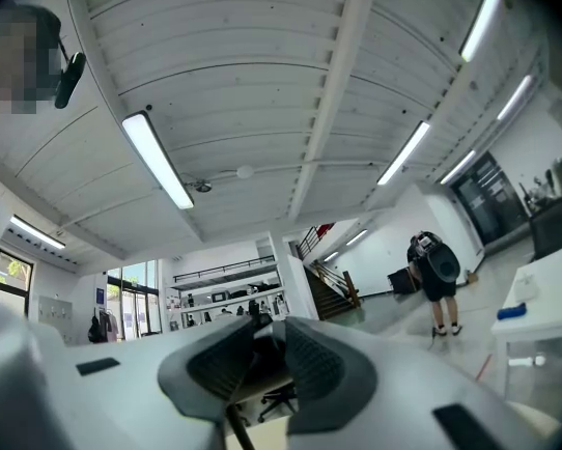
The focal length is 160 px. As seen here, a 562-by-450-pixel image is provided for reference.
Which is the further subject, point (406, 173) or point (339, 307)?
point (339, 307)

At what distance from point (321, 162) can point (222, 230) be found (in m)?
2.246

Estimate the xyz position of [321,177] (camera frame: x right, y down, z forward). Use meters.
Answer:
(0.684, -0.792, 2.549)

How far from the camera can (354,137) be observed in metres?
1.940

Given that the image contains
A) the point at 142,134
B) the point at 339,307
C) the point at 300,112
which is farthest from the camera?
the point at 339,307

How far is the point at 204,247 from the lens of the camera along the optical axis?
114.71 inches

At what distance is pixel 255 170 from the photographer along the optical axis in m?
2.003

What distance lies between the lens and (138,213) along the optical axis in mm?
1828

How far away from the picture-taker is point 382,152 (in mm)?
2319

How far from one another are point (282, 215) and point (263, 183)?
3.614ft

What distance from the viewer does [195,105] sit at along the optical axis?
43.79 inches

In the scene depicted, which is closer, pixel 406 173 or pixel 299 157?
pixel 299 157

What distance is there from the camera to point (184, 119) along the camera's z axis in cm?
117.6

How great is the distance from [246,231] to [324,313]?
3.569m

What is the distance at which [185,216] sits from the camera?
2.197m

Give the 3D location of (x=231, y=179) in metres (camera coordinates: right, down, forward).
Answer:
(-0.666, -0.627, 2.050)

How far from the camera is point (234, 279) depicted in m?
2.701

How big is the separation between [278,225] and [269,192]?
3.046 ft

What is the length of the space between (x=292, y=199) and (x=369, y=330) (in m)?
3.038

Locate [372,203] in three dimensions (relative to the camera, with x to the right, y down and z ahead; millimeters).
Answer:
(2240, -549, 3552)

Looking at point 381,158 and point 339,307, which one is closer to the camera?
point 381,158

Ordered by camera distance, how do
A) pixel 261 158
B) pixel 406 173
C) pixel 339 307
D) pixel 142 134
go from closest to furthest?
1. pixel 142 134
2. pixel 261 158
3. pixel 406 173
4. pixel 339 307

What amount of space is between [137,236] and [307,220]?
136.62 inches
